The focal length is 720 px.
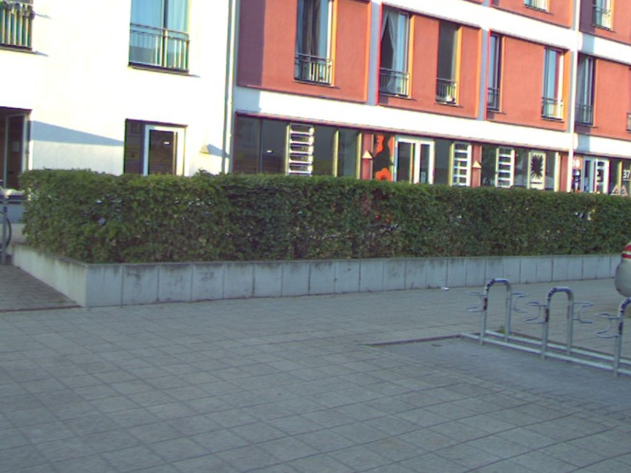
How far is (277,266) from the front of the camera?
10.2 m

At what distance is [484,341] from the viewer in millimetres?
8067

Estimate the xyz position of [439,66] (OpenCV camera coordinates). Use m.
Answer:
(4.33, -5.84, 26.51)

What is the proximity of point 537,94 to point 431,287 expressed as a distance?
53.3ft

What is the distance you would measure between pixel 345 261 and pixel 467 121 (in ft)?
46.0

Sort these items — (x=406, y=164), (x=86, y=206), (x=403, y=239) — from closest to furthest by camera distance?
(x=86, y=206) < (x=403, y=239) < (x=406, y=164)

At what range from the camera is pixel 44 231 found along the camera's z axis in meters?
9.64

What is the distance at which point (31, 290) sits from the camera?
8703mm

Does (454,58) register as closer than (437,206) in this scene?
No

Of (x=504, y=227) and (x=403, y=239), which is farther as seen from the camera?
(x=504, y=227)

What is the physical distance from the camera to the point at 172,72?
16.5 m

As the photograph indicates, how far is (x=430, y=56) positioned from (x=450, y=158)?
3555 millimetres

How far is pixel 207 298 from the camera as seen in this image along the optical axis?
9316 millimetres

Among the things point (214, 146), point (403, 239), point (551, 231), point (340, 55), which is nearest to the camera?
point (403, 239)

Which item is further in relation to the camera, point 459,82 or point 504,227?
point 459,82

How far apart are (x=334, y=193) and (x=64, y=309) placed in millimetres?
4614

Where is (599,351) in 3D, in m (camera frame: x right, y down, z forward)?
(2.88, 1.13, 8.08)

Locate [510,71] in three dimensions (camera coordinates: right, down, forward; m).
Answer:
(6.38, -5.31, 25.15)

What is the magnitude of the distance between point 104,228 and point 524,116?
20.0 m

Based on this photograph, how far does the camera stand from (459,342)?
7.96m

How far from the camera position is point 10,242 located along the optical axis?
10296 mm

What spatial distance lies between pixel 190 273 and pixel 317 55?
11.8 meters

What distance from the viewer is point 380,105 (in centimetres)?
2122
